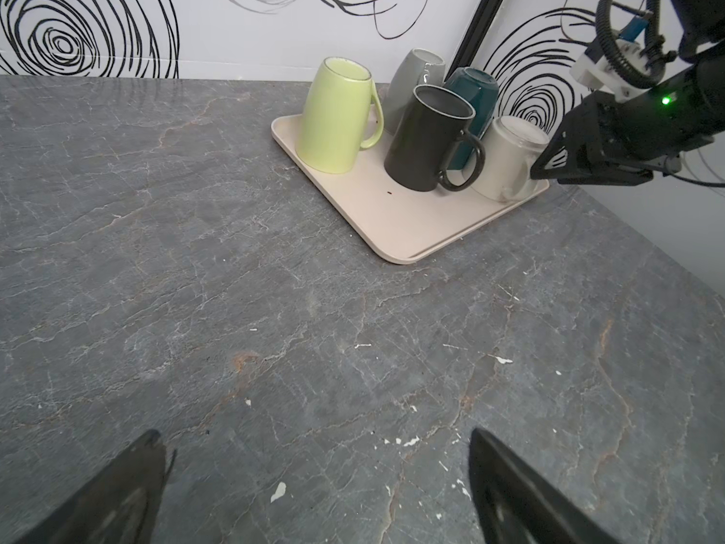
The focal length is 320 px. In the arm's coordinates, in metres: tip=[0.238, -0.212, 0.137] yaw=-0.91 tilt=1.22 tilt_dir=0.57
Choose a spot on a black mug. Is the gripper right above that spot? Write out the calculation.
Black mug: pixel (439, 113)
Where the gripper would land: (262, 508)
Error right in the image ≈ 0.149 m
Error up in the image ≈ 0.332 m
Image right, in the arm's axes = (cos(yaw), sin(yaw)) = (cos(-0.91), sin(-0.91)) = (0.614, -0.790)
Image up, in the arm's axes = (-sin(yaw), cos(yaw)) = (0.790, 0.614)
Move = error right * image right + error up * image up = 0.149 * (0.614, -0.790) + 0.332 * (0.790, 0.614) = (0.354, 0.086) m
New position = tip + move = (0.238, -0.212) + (0.354, 0.086) = (0.592, -0.126) m
Length of the move = sqrt(0.354^2 + 0.086^2) = 0.364 m
Lined up (within 0.02 m)? 0.364 >= 0.02, so no
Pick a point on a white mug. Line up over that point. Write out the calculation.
White mug: pixel (516, 139)
Where the gripper would land: (262, 508)
Error right in the image ≈ 0.267 m
Error up in the image ≈ 0.348 m
Image right, in the arm's axes = (cos(yaw), sin(yaw)) = (cos(-0.91), sin(-0.91)) = (0.614, -0.790)
Image up, in the arm's axes = (-sin(yaw), cos(yaw)) = (0.790, 0.614)
Move = error right * image right + error up * image up = 0.267 * (0.614, -0.790) + 0.348 * (0.790, 0.614) = (0.439, 0.003) m
New position = tip + move = (0.238, -0.212) + (0.439, 0.003) = (0.677, -0.209) m
Length of the move = sqrt(0.439^2 + 0.003^2) = 0.439 m
Already lined up (within 0.02 m)? 0.439 >= 0.02, so no
